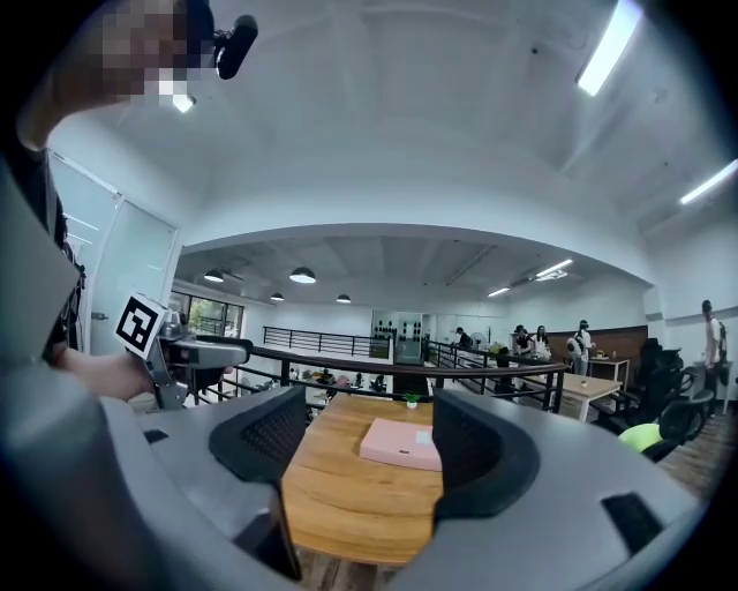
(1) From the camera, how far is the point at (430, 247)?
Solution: about 4.42 m
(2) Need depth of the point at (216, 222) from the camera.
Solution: about 1.72 m
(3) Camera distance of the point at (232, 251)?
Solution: about 4.58 m
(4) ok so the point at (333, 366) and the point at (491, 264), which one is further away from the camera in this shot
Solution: the point at (491, 264)
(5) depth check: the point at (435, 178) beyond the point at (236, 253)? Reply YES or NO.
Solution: NO
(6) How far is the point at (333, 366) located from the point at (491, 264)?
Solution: about 5.44 m
